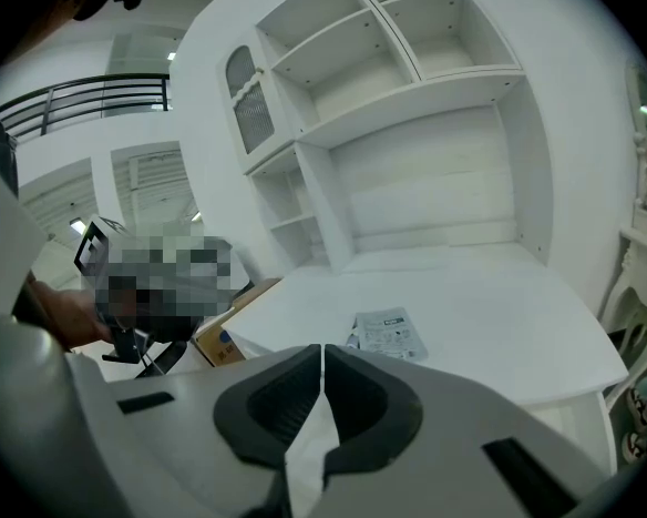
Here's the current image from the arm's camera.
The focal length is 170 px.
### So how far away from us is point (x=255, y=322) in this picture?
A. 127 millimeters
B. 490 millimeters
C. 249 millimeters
B

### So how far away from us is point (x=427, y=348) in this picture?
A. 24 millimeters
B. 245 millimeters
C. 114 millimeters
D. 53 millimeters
B

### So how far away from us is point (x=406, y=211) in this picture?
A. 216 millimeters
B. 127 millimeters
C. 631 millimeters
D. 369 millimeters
C

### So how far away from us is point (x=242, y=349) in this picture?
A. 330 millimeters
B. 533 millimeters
B

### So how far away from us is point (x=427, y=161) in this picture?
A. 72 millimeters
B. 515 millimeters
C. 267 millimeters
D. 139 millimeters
B

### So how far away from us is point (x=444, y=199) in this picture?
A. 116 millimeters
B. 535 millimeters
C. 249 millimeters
B

